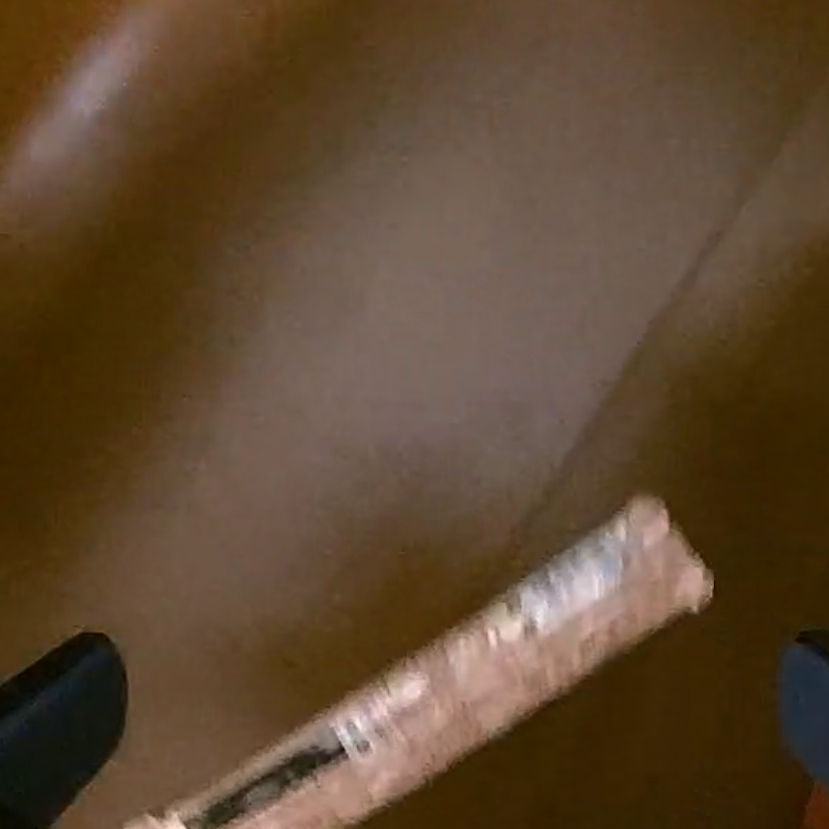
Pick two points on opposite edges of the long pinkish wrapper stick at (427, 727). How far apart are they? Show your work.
Real size ≈ 2.9 cm
Endpoints: (390, 669), (451, 764)
Size in the image = sqrt((451 - 390)^2 + (764 - 669)^2) = 113 px
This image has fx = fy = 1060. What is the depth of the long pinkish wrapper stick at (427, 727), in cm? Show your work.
Depth = focal length * real size / size in the image = 1060 * 2.9 / 113 = 27.2 cm
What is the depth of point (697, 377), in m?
0.28
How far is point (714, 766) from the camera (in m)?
0.26
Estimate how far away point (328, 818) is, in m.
0.25
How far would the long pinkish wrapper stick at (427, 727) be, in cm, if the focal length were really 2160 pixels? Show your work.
Depth = focal length * real size / size in the image = 2160 * 2.9 / 113 = 55.4 cm
